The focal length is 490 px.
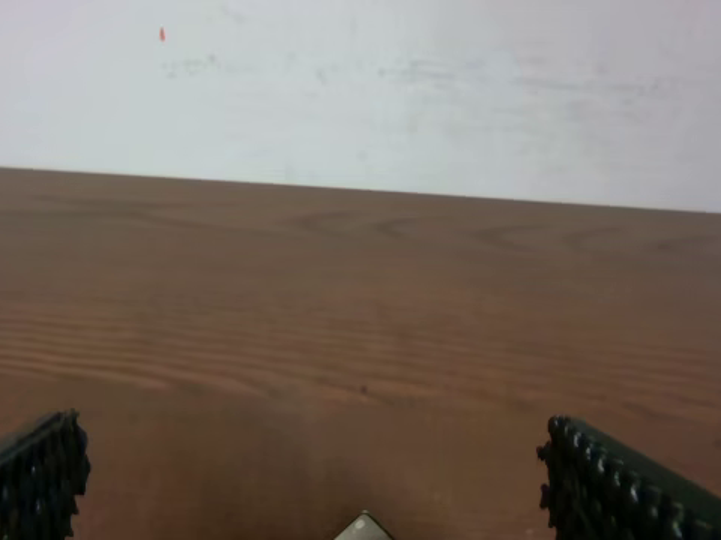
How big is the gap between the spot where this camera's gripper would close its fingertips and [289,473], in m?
0.191

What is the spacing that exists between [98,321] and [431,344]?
25.2 centimetres

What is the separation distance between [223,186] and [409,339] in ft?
1.083

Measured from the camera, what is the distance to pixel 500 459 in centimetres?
28.9

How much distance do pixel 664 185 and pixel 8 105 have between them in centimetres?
79.7

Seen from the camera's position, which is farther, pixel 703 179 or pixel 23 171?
pixel 703 179

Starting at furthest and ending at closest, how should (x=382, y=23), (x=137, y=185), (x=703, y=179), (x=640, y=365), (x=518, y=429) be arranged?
(x=703, y=179) → (x=137, y=185) → (x=382, y=23) → (x=640, y=365) → (x=518, y=429)

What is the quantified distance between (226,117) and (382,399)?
39.6 centimetres

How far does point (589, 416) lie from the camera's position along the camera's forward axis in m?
0.326

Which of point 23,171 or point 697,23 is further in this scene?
point 23,171

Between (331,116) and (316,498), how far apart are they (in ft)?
1.408

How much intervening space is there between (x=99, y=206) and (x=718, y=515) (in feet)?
1.866

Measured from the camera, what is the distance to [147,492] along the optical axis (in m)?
0.246

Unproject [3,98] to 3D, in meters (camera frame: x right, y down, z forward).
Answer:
(-0.420, -0.203, 0.541)

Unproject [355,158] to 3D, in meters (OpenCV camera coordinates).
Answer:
(-0.007, -0.134, 0.589)

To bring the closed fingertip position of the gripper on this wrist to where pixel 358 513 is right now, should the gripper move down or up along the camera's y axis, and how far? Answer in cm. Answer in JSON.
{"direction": "down", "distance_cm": 9.2}

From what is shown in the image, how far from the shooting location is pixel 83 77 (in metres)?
0.534

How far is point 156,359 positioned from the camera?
0.329 m

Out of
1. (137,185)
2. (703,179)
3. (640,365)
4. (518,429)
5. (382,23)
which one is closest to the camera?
(518,429)

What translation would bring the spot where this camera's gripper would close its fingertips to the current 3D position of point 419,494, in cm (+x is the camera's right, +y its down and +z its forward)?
(3.9, 8.7, 17.0)

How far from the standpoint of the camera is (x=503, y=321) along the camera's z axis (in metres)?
0.404

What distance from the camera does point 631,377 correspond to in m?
0.364

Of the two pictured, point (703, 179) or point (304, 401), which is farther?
point (703, 179)

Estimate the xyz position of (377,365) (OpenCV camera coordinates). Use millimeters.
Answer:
(11, 67, 346)

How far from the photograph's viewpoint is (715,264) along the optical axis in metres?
0.524

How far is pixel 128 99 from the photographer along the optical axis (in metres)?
0.548

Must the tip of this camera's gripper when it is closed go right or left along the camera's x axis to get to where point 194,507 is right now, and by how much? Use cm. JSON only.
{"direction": "left", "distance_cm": 7.7}
